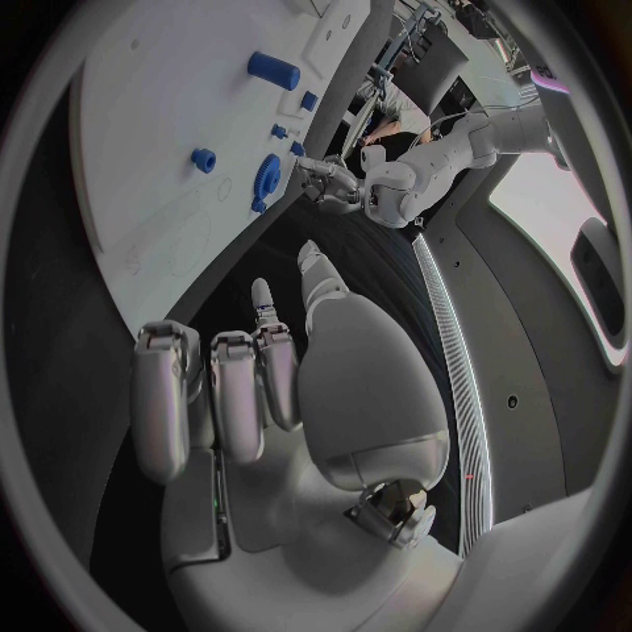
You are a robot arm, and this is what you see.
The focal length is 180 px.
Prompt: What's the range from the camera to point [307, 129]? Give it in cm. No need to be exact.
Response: Approximately 29 centimetres.

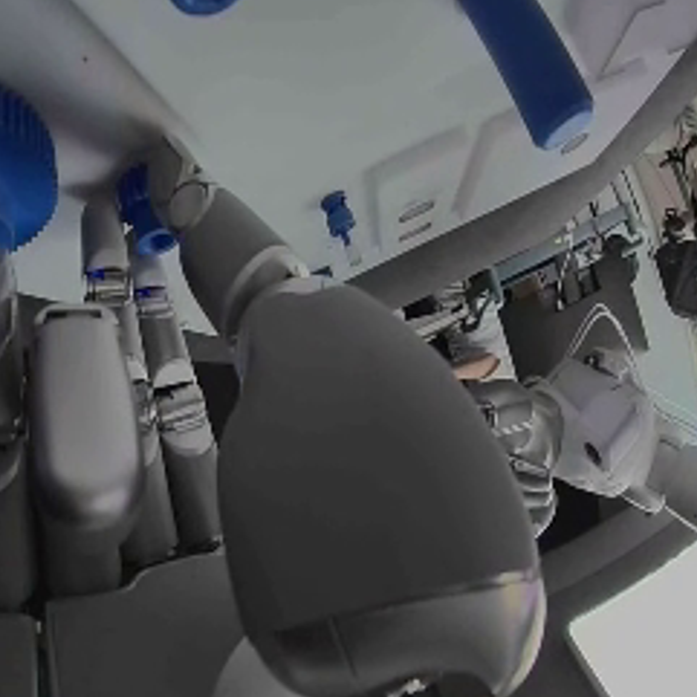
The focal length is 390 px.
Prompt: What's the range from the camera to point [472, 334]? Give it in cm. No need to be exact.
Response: Approximately 174 centimetres.

